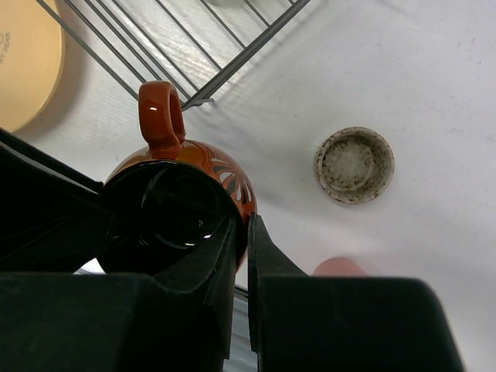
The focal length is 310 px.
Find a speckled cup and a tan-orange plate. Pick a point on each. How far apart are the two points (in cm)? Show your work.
Speckled cup: pixel (353, 164), depth ≈ 31.3 cm
Tan-orange plate: pixel (32, 38), depth ≈ 31.0 cm
Difference in the image plane ≈ 35.6 cm
Depth difference = 31.3 - 31.0 = 0.3 cm
Distance = √(difference in the image plane² + depth difference²) = √(35.6² + 0.3²) = 35.6 cm
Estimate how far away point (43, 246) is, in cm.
11.0
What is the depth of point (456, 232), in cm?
32.7
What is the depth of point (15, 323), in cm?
3.1
